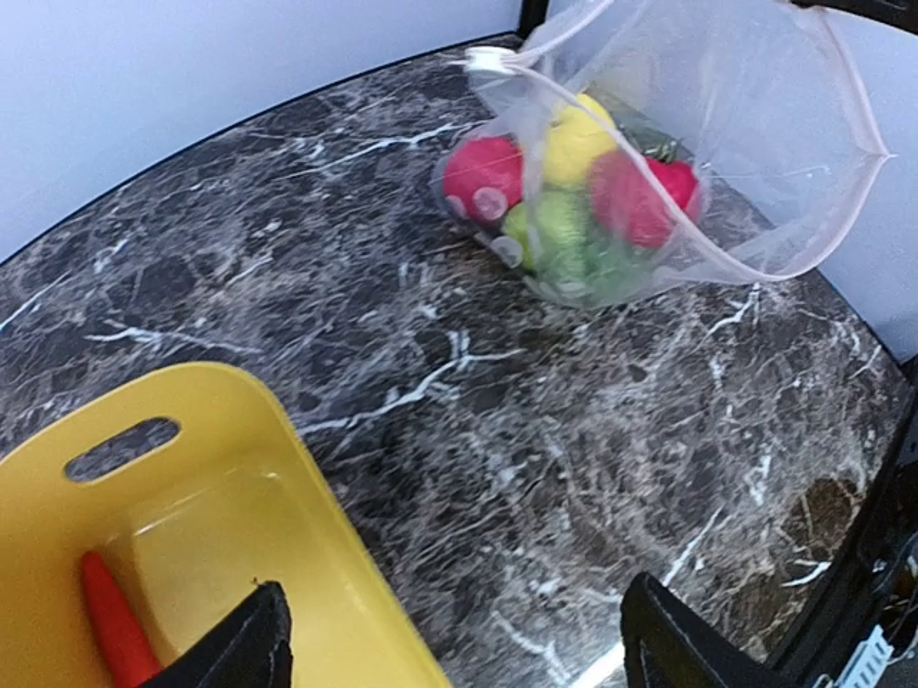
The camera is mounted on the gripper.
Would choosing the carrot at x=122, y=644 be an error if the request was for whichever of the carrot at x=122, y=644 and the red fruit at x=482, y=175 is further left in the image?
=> No.
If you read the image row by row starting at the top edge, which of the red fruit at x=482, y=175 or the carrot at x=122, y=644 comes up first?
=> The red fruit.
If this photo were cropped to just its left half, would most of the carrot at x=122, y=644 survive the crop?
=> Yes.
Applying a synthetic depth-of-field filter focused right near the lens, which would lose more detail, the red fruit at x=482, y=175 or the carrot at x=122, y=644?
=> The red fruit.
